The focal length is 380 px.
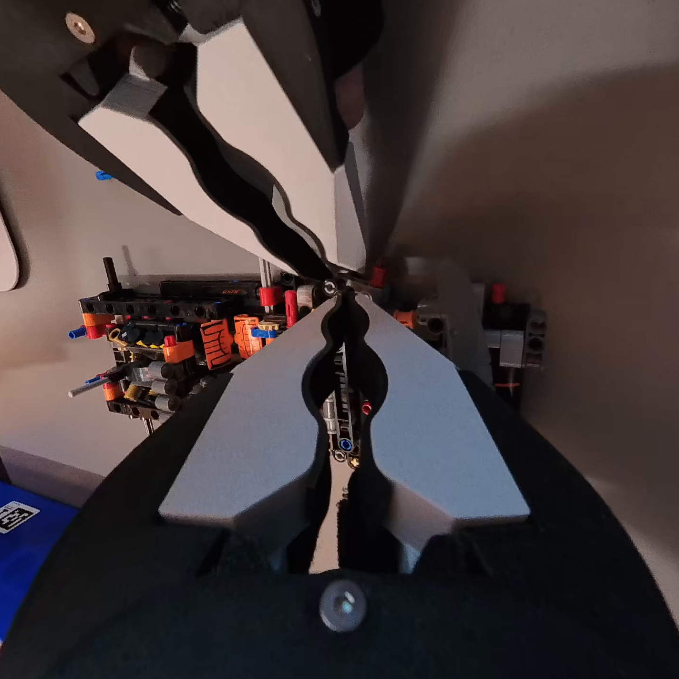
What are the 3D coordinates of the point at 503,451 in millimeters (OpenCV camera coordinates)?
(32, 22, 74)

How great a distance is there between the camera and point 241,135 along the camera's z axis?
105 millimetres

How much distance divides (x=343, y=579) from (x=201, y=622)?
18mm

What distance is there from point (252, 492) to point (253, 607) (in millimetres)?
20

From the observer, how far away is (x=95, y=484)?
34.2 cm

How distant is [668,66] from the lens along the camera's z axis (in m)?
0.117

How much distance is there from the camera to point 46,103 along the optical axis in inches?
4.30

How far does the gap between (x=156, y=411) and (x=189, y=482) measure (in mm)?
168

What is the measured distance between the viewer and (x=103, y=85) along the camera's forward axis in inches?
4.04

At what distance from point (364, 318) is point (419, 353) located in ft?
0.077

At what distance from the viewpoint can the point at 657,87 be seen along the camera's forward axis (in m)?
0.120

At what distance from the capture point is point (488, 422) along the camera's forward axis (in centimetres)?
8.0

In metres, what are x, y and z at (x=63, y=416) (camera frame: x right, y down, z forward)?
(-0.230, 0.064, 0.323)

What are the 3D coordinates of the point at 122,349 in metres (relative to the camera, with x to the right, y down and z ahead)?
(-0.127, 0.006, 0.227)

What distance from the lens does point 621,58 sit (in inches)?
4.76

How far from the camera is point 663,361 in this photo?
0.477ft

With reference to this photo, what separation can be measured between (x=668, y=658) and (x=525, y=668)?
20 millimetres
